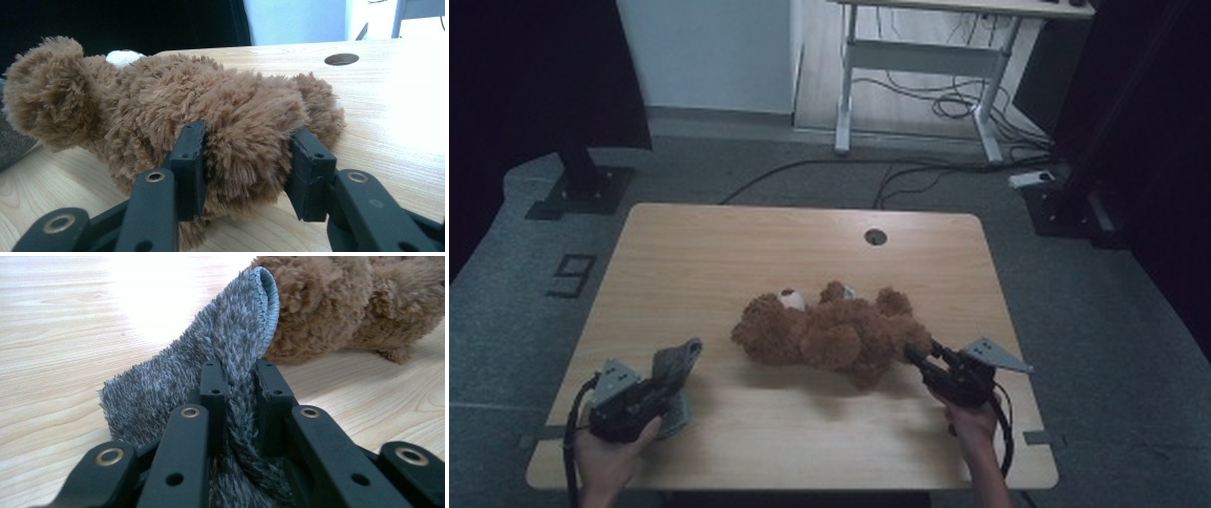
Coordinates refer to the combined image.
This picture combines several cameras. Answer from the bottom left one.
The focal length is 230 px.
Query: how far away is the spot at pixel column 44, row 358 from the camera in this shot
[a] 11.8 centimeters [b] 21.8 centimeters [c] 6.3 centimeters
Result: b
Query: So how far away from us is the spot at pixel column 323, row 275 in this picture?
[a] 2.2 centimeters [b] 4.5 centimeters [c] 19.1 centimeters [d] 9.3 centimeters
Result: c
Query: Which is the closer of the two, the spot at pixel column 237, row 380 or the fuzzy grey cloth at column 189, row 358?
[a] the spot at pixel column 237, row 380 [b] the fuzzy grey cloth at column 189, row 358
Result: a
